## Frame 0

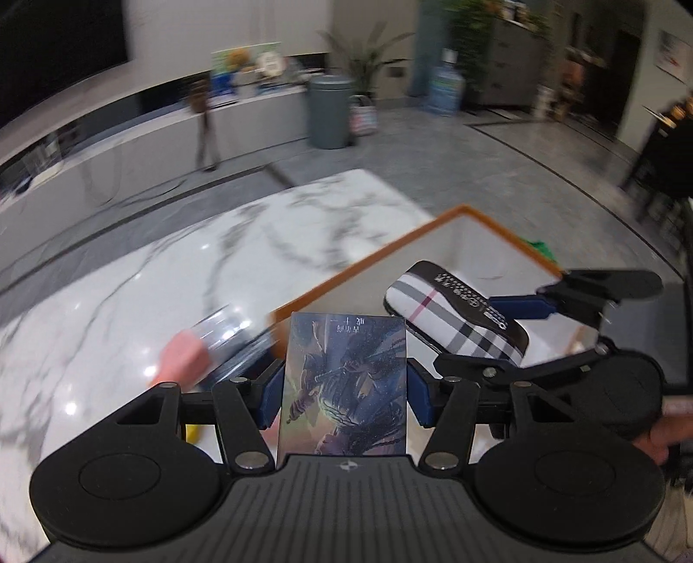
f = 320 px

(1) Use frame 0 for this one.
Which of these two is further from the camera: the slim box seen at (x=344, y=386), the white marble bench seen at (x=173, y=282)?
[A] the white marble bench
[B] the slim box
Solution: [A] the white marble bench
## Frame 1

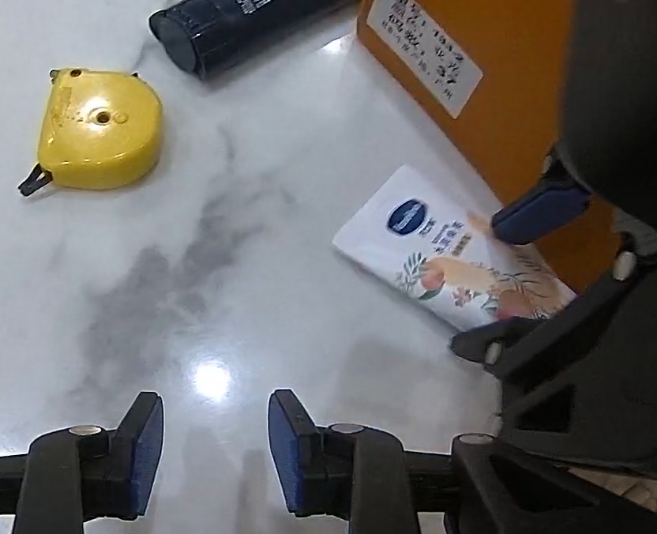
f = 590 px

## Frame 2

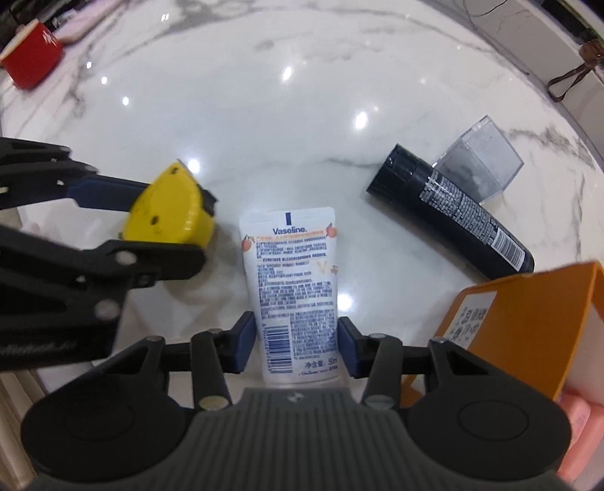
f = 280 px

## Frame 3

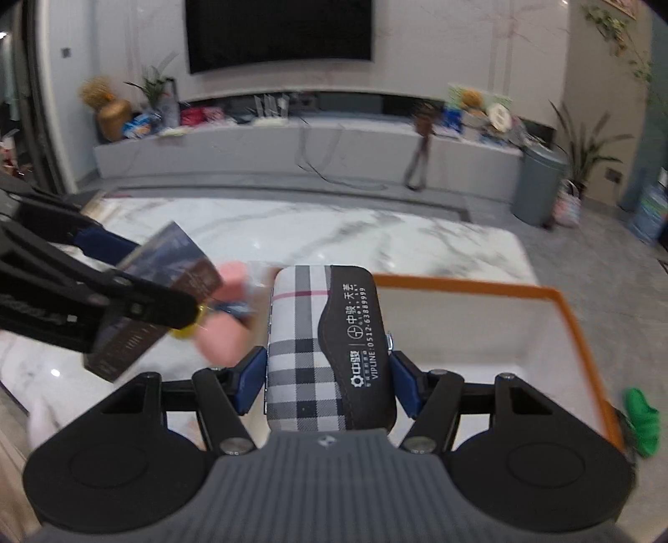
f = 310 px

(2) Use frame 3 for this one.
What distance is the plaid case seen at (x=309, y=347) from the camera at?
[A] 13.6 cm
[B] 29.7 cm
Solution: [A] 13.6 cm
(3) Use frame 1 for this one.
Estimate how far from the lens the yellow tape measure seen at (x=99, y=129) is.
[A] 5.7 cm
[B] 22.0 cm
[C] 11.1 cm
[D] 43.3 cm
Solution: [B] 22.0 cm
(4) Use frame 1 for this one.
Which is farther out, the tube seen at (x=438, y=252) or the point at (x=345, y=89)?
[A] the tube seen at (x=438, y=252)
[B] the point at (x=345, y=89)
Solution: [B] the point at (x=345, y=89)
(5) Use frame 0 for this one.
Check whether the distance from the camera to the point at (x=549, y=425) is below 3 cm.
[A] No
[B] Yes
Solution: [A] No
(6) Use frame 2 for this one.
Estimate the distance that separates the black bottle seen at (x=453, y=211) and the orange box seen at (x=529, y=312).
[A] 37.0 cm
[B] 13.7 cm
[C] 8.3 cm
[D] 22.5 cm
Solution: [C] 8.3 cm
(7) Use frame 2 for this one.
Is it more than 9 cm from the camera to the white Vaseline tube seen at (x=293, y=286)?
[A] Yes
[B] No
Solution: [A] Yes
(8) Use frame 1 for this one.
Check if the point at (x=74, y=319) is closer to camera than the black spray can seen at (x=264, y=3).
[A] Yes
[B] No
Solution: [A] Yes
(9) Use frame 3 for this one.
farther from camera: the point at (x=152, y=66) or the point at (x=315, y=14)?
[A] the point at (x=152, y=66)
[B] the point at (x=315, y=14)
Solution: [A] the point at (x=152, y=66)
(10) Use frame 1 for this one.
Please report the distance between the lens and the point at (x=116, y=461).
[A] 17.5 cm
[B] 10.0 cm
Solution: [B] 10.0 cm
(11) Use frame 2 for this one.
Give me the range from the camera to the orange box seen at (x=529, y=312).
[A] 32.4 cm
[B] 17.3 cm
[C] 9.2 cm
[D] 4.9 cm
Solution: [C] 9.2 cm
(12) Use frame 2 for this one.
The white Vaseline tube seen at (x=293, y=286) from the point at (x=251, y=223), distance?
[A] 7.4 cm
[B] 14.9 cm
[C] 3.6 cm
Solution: [C] 3.6 cm
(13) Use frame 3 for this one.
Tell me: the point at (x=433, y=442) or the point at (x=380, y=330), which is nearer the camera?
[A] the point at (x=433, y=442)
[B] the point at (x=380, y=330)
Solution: [A] the point at (x=433, y=442)
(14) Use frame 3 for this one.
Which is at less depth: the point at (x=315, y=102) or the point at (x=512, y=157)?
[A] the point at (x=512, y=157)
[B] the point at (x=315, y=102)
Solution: [A] the point at (x=512, y=157)
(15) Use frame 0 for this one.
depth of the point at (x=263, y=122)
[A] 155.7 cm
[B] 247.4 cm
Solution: [A] 155.7 cm
